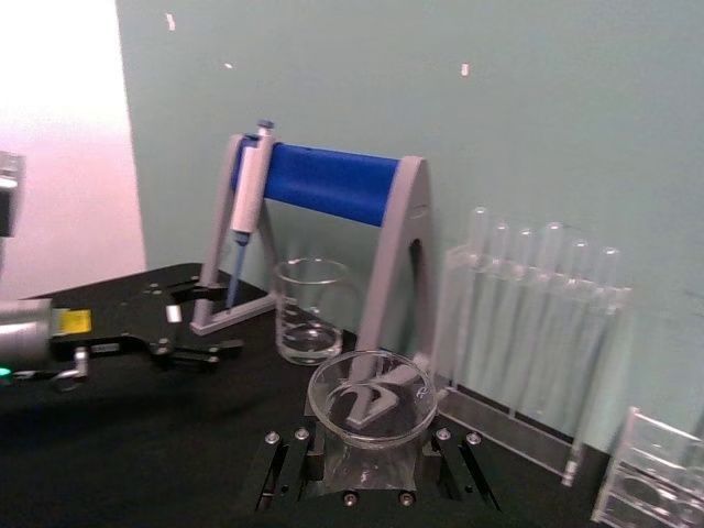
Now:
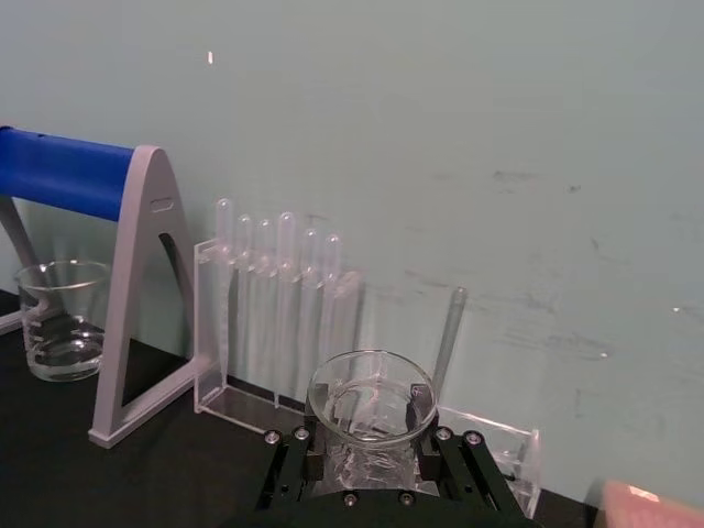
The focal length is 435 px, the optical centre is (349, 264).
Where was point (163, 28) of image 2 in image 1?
[417, 44]
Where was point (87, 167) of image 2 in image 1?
[351, 176]
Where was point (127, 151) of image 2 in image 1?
[391, 161]
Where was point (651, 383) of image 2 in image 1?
out of view
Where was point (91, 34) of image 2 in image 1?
[345, 56]
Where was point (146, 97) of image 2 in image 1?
[392, 110]
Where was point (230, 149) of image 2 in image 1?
[477, 157]
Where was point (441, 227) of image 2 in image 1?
out of view
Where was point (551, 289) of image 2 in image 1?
out of view
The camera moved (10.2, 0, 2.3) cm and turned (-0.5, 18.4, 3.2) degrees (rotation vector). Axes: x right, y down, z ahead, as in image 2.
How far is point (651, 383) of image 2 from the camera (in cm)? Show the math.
Match in image 1: out of view, so can't triangulate
Estimated depth ≈ 34.9 cm
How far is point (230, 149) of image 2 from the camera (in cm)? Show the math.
Match in image 1: (477, 157)
Lens distortion: small
With the camera's turn undone = (477, 157) rotated by (0.5, -18.4, -3.2) degrees = (328, 154)
Shift in x = 328 − 230 = 98 px
Pixels from centre = 328 − 349 = -21 px
Depth = (focal length × move right − pixels from centre × move ahead) ÷ shift = (435 × 10.2 − (-21) × 2.3) ÷ 98 = (4437 − (-48.3)) ÷ 98 = 4485.3 ÷ 98 = 45.8 cm
